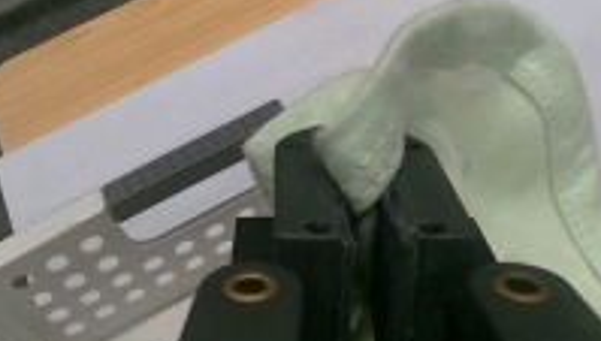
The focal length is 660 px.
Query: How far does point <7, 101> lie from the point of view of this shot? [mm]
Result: ~417mm
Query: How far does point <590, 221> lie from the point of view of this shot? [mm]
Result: ~115mm
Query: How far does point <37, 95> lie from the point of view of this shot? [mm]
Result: ~415mm
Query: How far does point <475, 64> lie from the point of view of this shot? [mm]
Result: ~111mm
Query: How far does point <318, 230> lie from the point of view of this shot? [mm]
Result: ~82mm
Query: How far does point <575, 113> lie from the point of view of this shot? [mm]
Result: ~113mm
